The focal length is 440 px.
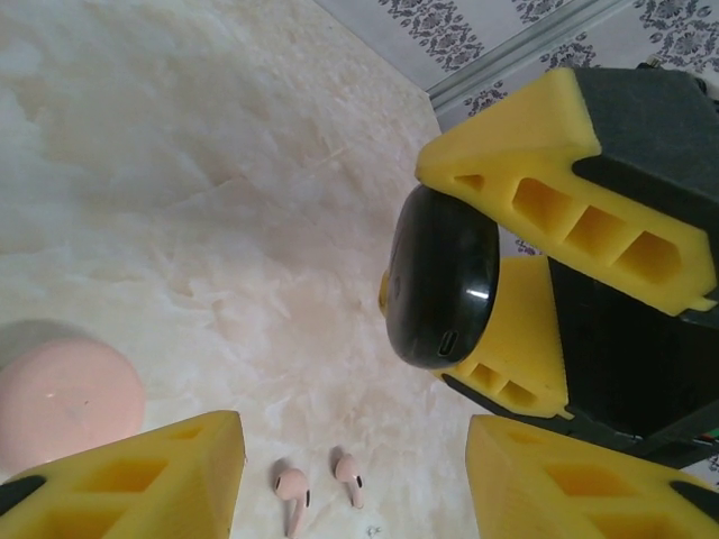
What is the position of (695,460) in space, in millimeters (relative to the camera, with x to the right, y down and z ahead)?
(96, 52, 122)

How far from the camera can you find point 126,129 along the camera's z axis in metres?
0.226

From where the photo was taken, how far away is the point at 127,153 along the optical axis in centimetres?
22.2

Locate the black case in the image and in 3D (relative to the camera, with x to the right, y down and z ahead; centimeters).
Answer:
(442,275), at (2.0, 0.1, 9.7)

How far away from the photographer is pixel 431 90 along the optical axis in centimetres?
77.1

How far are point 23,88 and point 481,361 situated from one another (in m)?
0.218

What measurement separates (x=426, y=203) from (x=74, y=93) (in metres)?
0.196

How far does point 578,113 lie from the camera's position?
0.087 metres

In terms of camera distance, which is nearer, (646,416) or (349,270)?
(646,416)

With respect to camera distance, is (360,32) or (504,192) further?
(360,32)

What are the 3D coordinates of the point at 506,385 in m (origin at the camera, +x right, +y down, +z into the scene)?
(0.048, 0.035, 0.138)

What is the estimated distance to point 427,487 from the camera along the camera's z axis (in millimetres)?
337

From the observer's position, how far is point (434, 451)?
0.363 m

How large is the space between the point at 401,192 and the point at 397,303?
15.62 inches

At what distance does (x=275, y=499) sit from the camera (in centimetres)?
22.4

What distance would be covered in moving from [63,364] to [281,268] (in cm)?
15.1

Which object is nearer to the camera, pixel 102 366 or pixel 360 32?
pixel 102 366

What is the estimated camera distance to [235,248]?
0.852 ft
